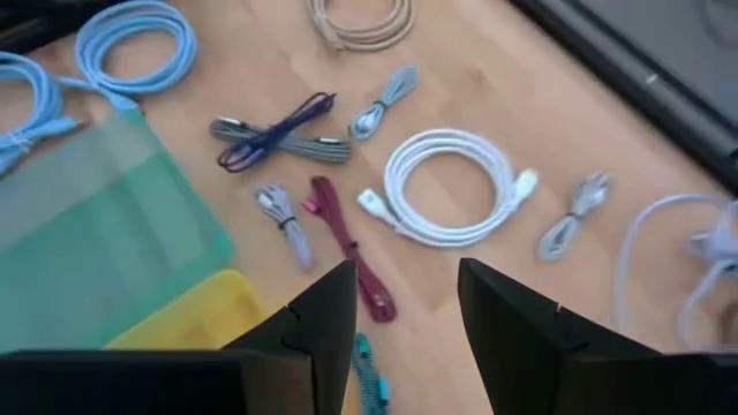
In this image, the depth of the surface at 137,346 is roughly 32.0 centimeters.
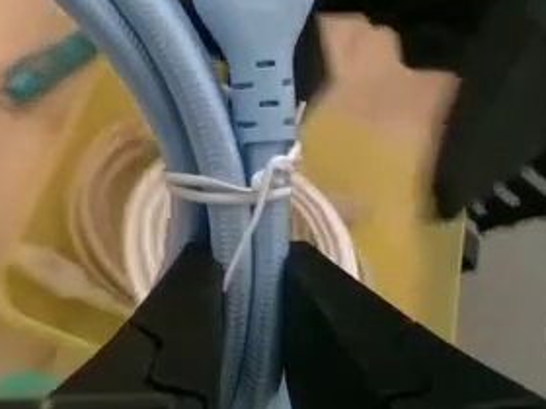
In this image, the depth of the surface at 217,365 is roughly 7.8 centimeters.
